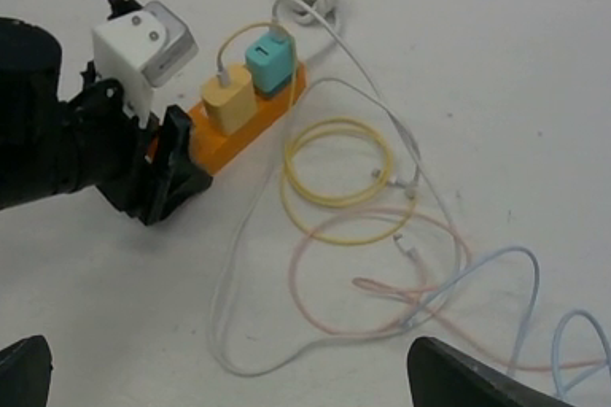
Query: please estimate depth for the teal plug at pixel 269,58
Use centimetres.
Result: ~50.5 centimetres
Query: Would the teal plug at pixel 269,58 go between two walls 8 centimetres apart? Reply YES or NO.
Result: YES
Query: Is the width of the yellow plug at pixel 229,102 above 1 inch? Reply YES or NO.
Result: YES
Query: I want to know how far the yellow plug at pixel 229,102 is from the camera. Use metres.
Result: ~0.508 metres
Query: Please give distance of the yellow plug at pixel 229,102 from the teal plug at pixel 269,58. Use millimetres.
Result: ~48 millimetres
